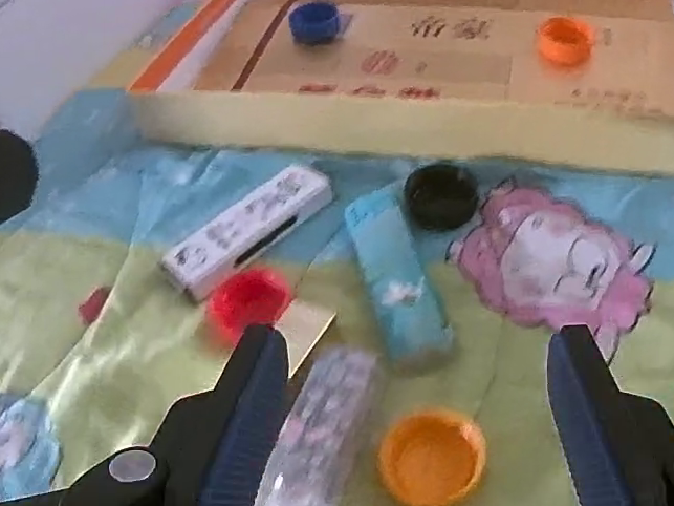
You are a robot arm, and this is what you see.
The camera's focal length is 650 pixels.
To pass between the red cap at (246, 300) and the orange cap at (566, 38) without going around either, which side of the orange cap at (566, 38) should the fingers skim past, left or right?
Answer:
left
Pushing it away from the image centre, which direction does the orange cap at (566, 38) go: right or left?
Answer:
right
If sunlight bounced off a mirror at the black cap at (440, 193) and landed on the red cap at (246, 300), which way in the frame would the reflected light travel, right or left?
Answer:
left
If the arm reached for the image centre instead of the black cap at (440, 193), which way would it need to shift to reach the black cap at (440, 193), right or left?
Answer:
right
